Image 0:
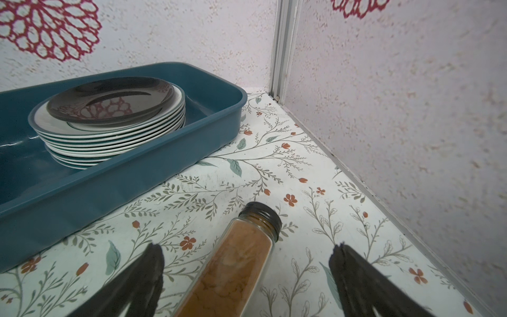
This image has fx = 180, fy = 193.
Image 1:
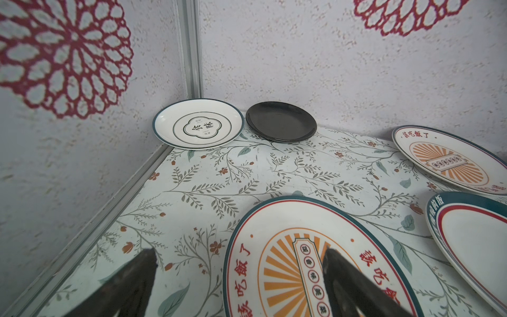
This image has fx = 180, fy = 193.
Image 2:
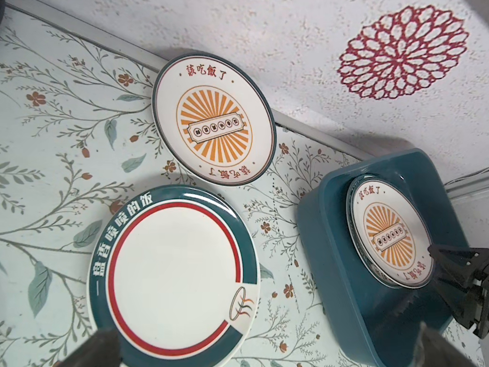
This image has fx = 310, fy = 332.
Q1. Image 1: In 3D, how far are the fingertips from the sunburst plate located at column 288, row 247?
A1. 13.2 cm

